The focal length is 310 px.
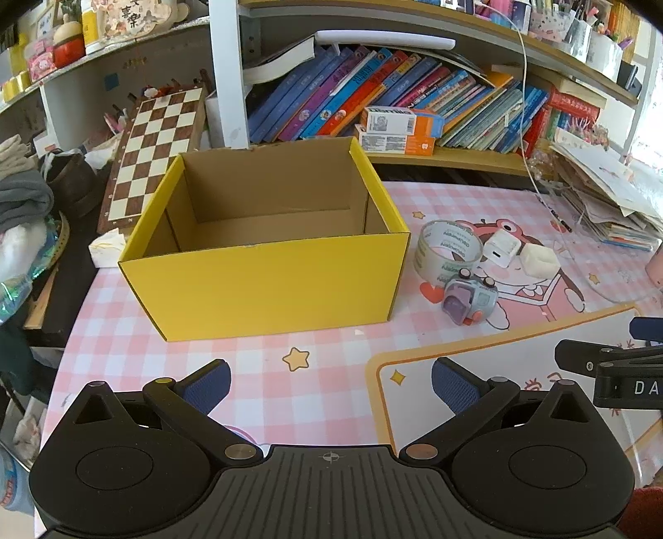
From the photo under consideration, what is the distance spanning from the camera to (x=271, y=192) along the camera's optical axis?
413mm

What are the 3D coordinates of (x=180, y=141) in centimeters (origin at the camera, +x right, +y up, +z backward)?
(-23.5, 22.5, -39.9)

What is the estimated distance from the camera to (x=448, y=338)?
308mm

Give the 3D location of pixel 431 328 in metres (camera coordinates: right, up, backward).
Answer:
(0.106, -0.044, -0.317)

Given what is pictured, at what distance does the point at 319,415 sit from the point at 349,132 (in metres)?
0.49

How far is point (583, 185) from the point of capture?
466mm

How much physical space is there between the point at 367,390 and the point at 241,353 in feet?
0.41

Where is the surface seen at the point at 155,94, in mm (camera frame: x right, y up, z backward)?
(-303, 328, -387)

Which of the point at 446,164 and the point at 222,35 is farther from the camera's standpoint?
the point at 446,164

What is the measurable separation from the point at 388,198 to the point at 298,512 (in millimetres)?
261

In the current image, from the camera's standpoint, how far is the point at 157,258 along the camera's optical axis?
0.21m

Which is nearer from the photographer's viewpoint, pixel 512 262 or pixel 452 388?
pixel 452 388

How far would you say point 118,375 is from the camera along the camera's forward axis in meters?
0.26

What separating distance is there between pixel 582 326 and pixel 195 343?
0.48 metres

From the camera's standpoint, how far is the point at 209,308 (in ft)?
0.86

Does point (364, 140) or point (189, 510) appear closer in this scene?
point (189, 510)

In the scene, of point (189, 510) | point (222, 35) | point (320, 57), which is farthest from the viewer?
point (320, 57)

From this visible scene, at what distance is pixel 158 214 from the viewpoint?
280mm

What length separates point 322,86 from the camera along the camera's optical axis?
466 millimetres

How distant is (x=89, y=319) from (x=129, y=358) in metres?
0.10

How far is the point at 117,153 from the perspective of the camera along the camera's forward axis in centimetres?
39.1

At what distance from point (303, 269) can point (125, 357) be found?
22.2cm

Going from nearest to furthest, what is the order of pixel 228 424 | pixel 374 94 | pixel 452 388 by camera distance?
pixel 452 388 < pixel 228 424 < pixel 374 94
